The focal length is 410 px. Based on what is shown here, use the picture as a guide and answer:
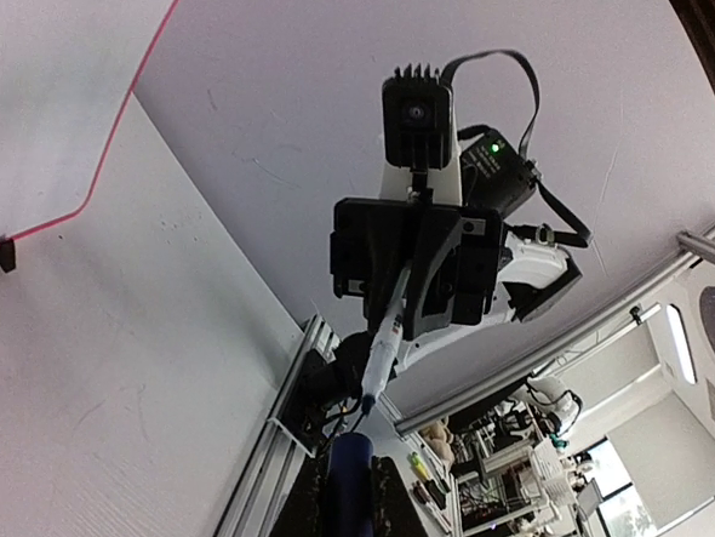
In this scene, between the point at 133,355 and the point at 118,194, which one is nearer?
the point at 133,355

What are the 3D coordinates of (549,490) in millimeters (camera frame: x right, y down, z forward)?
(832, 960, 1480)

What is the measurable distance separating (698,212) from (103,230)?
1.040 meters

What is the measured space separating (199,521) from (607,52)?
0.910 m

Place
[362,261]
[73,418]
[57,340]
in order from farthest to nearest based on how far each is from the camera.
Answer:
[57,340] > [73,418] > [362,261]

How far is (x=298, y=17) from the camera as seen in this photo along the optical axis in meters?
0.626

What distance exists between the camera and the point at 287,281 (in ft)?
2.529

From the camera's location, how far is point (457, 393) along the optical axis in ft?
2.656

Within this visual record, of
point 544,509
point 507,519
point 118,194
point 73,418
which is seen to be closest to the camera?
point 73,418

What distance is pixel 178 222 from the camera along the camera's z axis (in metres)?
0.591

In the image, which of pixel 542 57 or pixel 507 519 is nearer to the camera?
pixel 542 57

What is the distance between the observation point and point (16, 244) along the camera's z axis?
0.309 m

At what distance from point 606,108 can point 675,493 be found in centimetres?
442.9

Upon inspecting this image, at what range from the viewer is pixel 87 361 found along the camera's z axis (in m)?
0.329

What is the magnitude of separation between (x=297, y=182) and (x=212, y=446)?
46.6 cm

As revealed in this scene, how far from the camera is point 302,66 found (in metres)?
0.652

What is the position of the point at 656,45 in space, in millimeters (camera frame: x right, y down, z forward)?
(564, -415, 555)

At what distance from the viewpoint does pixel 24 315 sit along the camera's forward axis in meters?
0.286

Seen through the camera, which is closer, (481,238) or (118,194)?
(481,238)

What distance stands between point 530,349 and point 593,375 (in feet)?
12.607

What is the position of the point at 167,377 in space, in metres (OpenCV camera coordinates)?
(-0.209, 0.121, 0.414)

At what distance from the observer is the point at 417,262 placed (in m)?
0.188

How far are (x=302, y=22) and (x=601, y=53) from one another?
0.538m
